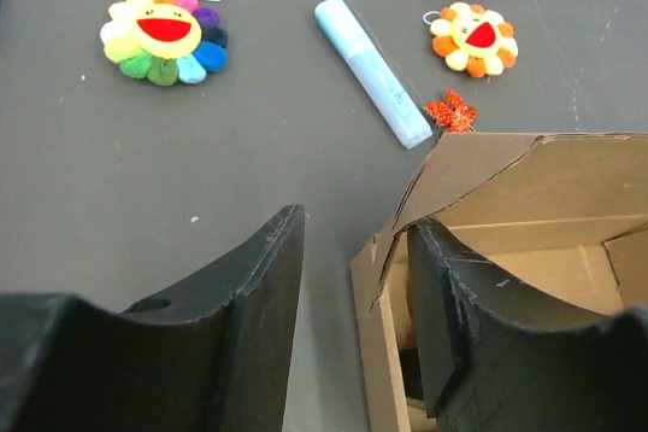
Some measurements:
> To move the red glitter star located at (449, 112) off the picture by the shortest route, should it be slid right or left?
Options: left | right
right
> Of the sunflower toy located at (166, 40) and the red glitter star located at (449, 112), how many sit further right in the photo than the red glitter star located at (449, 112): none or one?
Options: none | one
none
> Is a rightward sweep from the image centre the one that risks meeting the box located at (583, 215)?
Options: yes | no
yes
